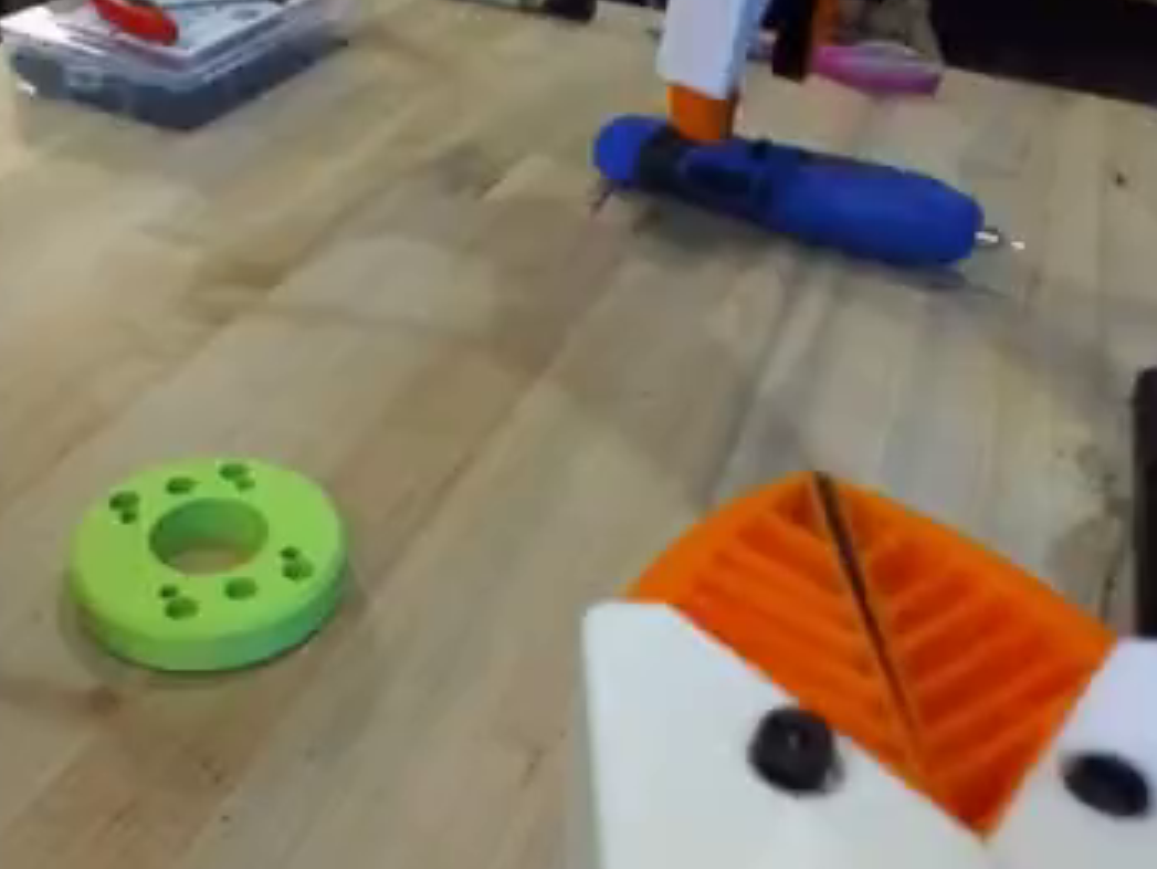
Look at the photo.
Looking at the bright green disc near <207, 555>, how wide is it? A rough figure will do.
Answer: approx. 85 millimeters
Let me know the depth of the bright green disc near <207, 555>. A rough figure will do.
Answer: approx. 409 millimeters
